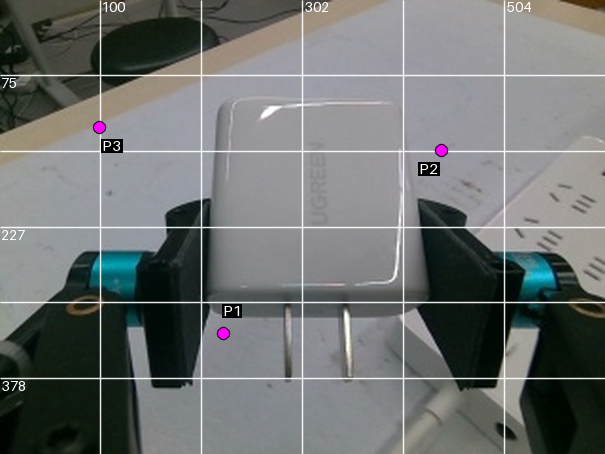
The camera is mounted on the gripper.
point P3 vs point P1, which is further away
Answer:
Point P3
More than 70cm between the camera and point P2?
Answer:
No
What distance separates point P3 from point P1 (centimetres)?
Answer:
Around 23.8cm
